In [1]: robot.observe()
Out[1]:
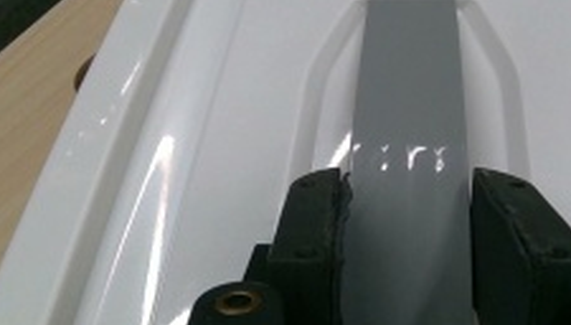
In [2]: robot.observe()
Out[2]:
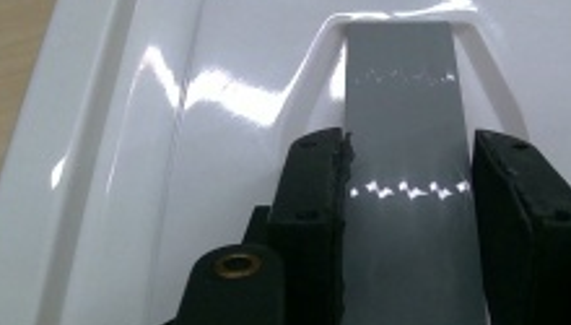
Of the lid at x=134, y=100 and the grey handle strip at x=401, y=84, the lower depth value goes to the grey handle strip.
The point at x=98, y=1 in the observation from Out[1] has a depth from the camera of 39.6 centimetres.
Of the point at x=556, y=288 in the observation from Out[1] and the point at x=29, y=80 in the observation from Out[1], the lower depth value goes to the point at x=556, y=288 in the observation from Out[1].
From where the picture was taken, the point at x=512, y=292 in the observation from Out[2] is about 7.5 centimetres away.
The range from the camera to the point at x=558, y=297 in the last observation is 7.0 centimetres.
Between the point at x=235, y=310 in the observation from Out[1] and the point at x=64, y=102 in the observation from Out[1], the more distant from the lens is the point at x=64, y=102 in the observation from Out[1].
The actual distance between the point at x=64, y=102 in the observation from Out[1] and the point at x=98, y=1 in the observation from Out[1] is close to 9.1 centimetres.
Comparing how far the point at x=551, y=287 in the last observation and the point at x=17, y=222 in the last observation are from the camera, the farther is the point at x=17, y=222 in the last observation.
